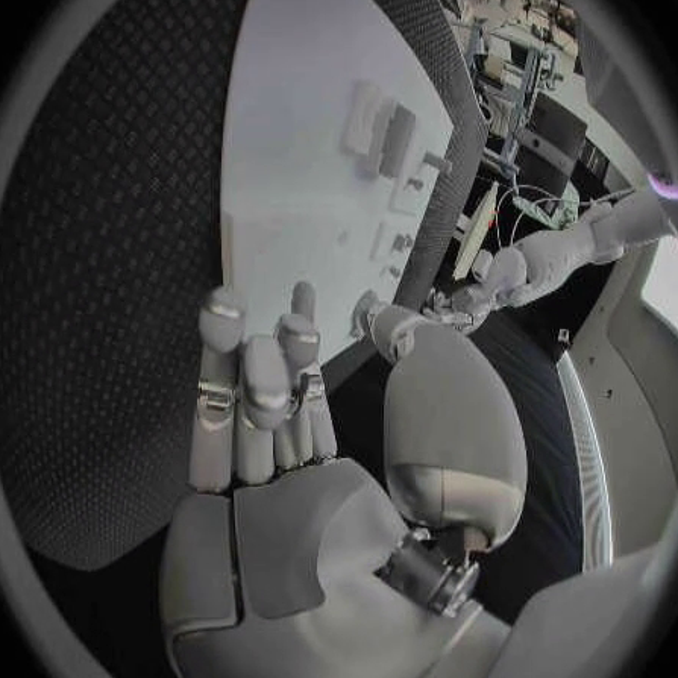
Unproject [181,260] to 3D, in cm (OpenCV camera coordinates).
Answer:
(-11.1, -4.5, 11.4)

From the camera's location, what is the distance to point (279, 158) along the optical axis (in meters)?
0.127

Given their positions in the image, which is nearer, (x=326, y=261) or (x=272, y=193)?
(x=272, y=193)

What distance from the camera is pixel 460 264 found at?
1.236m

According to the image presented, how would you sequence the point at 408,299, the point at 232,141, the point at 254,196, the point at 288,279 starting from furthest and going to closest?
1. the point at 408,299
2. the point at 288,279
3. the point at 254,196
4. the point at 232,141

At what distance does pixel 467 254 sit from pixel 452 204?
1041mm

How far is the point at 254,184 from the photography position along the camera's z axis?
0.124m

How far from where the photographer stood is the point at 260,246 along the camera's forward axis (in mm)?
157

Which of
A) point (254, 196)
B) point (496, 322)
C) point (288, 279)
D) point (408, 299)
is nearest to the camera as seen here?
point (254, 196)

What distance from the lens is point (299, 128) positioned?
0.123 meters

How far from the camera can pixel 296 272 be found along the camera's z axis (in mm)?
203

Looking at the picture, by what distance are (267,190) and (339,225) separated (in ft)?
0.316

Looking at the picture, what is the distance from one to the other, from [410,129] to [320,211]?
117 millimetres

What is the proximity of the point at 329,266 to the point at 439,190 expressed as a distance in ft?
1.077

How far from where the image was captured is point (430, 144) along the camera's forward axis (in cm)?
24.6

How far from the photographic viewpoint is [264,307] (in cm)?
19.4

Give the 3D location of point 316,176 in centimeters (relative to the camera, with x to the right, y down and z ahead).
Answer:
(-2.0, -11.5, 15.9)

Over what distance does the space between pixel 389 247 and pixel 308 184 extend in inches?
7.79

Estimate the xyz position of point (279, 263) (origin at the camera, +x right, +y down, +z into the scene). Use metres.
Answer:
(-0.055, -0.057, 0.182)

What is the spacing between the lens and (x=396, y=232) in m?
0.316

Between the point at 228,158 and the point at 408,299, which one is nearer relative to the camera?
the point at 228,158

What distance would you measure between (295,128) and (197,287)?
12.2cm

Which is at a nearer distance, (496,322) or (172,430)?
(172,430)
